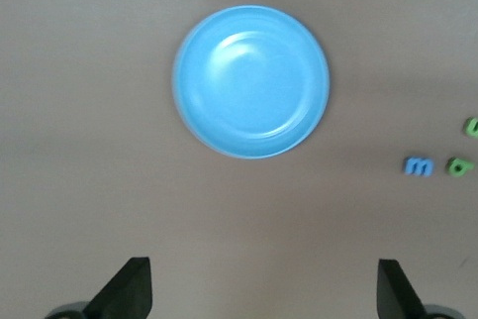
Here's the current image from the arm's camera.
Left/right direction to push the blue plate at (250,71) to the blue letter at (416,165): right.
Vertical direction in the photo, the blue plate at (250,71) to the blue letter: down.
